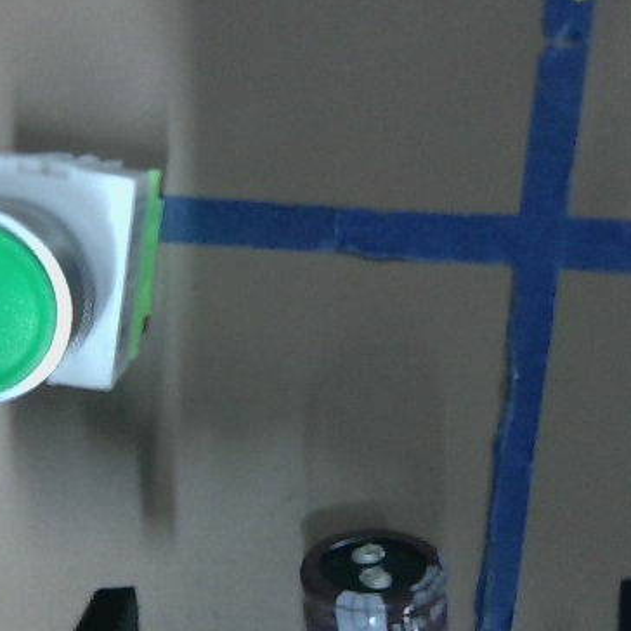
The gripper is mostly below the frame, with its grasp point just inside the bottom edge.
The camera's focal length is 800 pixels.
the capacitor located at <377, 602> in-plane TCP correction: right: 0.0 cm, up: 0.4 cm
